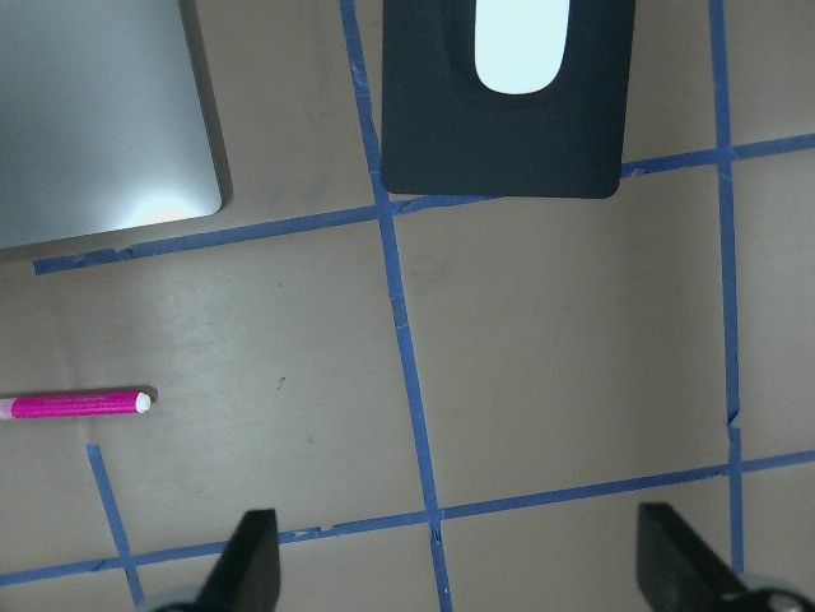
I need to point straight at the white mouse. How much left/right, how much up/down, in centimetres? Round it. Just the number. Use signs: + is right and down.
6, -21
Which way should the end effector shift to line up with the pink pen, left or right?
left
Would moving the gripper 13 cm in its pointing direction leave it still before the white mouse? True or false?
true
